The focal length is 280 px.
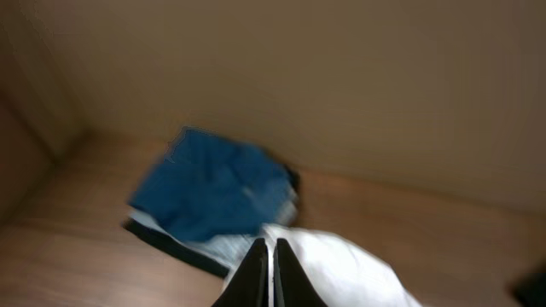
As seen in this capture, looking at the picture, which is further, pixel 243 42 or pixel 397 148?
pixel 397 148

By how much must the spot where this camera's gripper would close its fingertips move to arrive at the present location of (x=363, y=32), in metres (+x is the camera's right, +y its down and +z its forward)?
(0.133, -0.211, 0.308)

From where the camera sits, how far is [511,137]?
49.0 centimetres

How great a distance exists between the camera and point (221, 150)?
0.571 metres

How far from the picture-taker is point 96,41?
0.515 metres

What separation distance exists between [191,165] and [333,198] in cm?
31.9

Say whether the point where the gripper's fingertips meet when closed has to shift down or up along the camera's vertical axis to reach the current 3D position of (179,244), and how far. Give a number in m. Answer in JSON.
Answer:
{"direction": "down", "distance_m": 0.134}

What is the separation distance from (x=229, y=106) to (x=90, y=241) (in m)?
0.378

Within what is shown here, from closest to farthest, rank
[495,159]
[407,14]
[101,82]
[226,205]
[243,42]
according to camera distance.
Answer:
[407,14], [243,42], [226,205], [495,159], [101,82]

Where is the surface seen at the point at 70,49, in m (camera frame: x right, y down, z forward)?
(-0.401, -0.206, 0.541)

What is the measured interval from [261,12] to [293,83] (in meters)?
0.129

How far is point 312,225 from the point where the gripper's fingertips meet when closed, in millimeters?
508

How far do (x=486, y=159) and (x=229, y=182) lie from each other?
1.660 feet

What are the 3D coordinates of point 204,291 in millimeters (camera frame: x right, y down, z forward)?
(-122, 242, 487)

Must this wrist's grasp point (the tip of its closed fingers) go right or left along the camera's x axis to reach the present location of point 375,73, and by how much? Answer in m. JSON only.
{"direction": "right", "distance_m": 0.167}

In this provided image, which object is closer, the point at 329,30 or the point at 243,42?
the point at 329,30

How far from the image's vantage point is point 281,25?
0.421 metres

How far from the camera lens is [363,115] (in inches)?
20.33

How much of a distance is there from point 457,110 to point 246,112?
38.5 cm

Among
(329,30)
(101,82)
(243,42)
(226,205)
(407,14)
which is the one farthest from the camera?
(101,82)

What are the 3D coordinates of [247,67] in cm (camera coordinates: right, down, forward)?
(-4.5, -15.3, 49.0)

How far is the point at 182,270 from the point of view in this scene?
507 millimetres

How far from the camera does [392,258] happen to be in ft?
1.796

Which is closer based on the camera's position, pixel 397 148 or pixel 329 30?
pixel 329 30

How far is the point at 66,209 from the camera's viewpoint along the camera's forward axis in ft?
1.869

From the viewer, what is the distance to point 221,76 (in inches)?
20.33

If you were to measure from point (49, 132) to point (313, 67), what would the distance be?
0.602 meters
